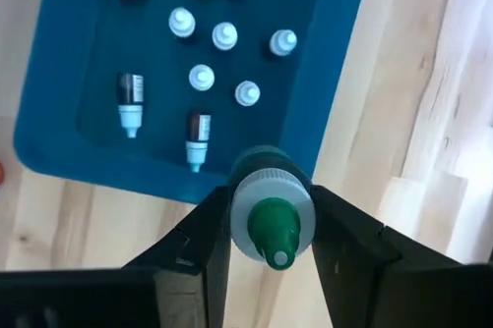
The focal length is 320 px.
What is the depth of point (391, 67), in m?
0.29
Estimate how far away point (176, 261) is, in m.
0.06
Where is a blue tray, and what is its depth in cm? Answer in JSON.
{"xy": [103, 36], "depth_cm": 24.3}
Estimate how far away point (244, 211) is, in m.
0.09
